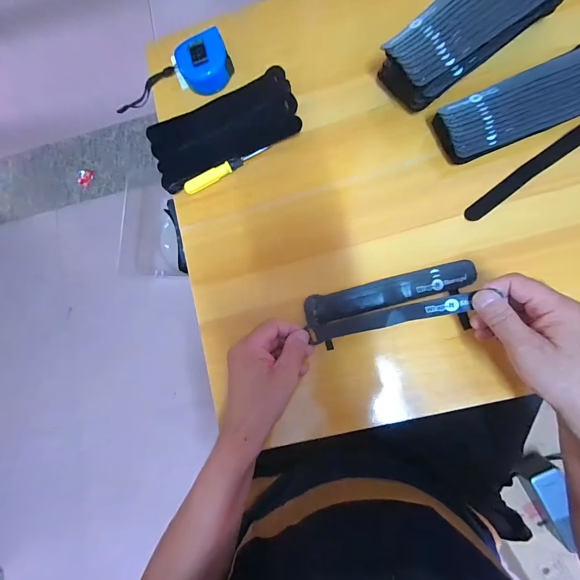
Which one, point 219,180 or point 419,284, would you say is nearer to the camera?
point 419,284

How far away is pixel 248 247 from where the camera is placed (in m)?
0.404

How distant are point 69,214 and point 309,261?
1.042m

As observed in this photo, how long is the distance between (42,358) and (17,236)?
46.0 centimetres

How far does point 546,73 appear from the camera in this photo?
33.6 centimetres

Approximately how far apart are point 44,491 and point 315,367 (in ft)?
3.474

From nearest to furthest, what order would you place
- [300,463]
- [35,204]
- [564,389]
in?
[564,389] < [300,463] < [35,204]

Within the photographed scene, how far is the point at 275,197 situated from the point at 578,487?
42.7cm

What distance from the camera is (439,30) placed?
32.6cm

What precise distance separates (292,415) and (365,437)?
170 millimetres

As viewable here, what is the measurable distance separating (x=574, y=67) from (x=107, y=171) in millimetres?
1148

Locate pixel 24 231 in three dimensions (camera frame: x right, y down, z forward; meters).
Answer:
(-0.905, -0.199, 1.044)

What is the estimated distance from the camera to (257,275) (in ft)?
1.319

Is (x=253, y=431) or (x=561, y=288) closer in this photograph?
(x=253, y=431)

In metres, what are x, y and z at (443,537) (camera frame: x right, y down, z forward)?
(0.143, 0.232, 0.287)

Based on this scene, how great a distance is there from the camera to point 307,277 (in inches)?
16.13

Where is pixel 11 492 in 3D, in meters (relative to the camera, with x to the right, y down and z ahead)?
(-0.944, 0.686, 1.037)

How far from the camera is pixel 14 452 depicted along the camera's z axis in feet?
3.599

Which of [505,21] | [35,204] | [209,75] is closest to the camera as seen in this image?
[505,21]

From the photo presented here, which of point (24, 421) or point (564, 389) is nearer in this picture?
point (564, 389)

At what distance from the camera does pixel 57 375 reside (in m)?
1.159

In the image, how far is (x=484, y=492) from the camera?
42.1 centimetres

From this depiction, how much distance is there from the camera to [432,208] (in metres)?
0.379
